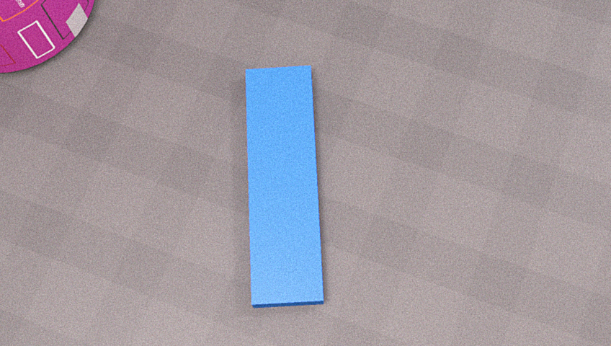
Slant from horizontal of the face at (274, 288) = 0 deg
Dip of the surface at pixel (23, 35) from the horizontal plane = 90 deg
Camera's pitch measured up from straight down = 20 deg
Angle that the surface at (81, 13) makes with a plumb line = 0 deg
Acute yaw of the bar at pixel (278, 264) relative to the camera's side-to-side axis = 87 deg
